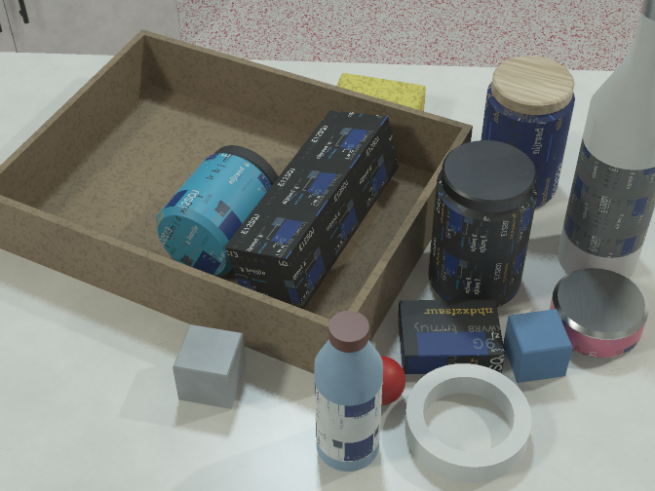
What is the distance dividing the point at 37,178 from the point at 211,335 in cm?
30.3

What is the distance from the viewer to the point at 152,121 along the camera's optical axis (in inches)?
46.93

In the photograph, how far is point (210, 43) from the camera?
255.6 centimetres

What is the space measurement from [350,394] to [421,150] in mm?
389

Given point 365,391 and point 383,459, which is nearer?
point 365,391

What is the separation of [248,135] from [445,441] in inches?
17.42

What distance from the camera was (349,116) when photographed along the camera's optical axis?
1084 mm

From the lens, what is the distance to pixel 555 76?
101.8cm

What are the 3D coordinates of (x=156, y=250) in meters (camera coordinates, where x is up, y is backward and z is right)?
(-0.005, -1.050, -0.172)

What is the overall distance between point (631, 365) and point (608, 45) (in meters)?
1.729

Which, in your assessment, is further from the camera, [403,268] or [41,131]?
[41,131]

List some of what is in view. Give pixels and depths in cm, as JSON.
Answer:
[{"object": "box", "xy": [449, 334], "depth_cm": 94.3}, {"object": "block", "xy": [537, 346], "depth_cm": 91.2}, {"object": "jar", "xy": [213, 207], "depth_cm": 97.2}]

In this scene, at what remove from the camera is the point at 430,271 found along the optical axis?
100.6 centimetres

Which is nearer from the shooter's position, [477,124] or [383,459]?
[383,459]

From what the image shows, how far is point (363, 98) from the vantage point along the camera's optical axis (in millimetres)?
1101

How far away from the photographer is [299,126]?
3.842 feet

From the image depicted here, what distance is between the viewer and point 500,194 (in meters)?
0.899

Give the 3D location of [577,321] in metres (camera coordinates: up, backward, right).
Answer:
(-0.068, -0.942, 0.222)
